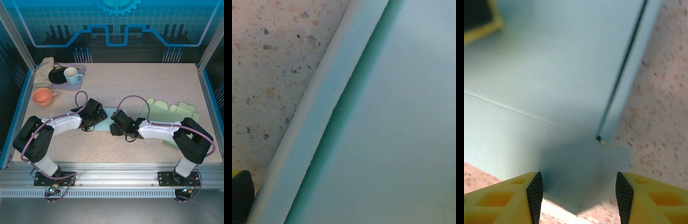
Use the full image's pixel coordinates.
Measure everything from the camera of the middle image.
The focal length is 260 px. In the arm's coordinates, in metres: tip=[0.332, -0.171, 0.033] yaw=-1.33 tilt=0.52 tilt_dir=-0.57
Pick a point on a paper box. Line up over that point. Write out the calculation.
Paper box: at (436, 103)
Spot straight below the gripper: (372, 185)
Error right in the picture ~ 0.018 m
Error up in the picture ~ 0.031 m
Picture right, in the arm's axes = (cos(yaw), sin(yaw)) = (cos(-1.33), sin(-1.33)) = (0.238, -0.971)
Picture up, in the arm's axes = (-sin(yaw), cos(yaw)) = (0.971, 0.238)
Move = error right * picture right + error up * picture up = 0.018 * (0.238, -0.971) + 0.031 * (0.971, 0.238) = (0.034, -0.010) m
Goal = tip + move = (0.332, -0.171) + (0.034, -0.010) = (0.366, -0.181) m
Length of the move = sqrt(0.034**2 + (-0.010)**2) = 0.035 m
Lined up before the move (within 0.02 m)? 0.035 >= 0.02, so no
